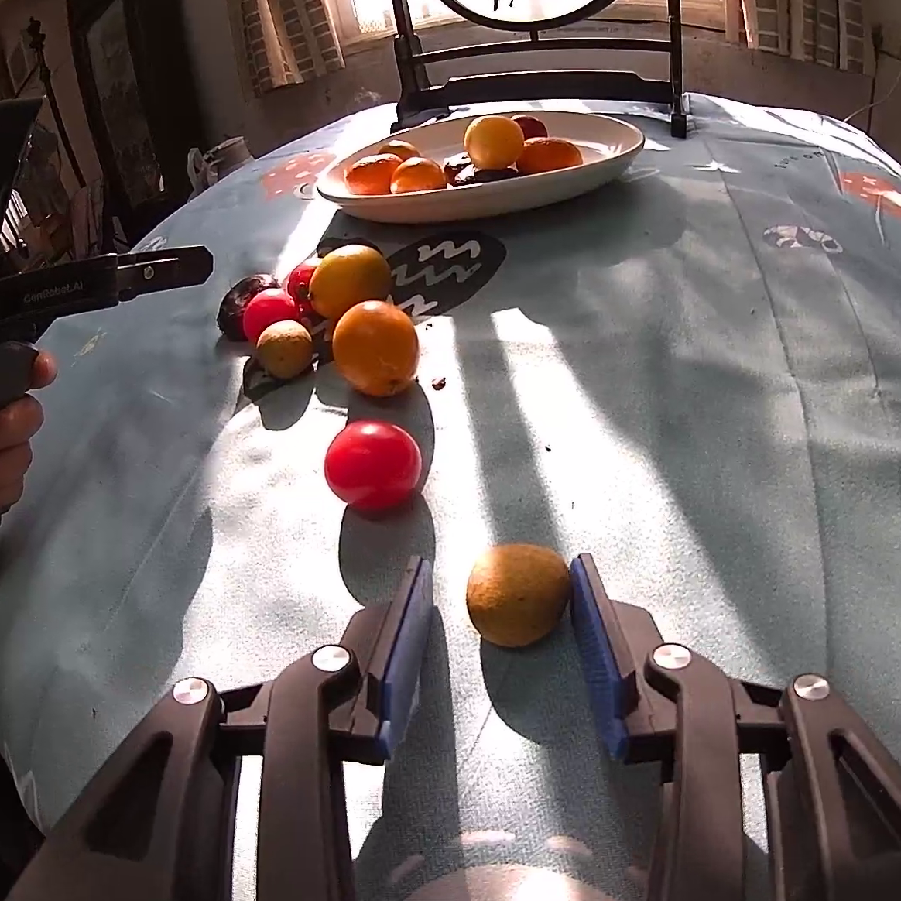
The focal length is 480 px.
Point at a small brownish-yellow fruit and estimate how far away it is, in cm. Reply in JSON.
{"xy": [518, 595], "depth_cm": 10.6}
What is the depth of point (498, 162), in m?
0.254
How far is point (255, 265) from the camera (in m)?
0.298
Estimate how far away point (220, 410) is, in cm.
19.9
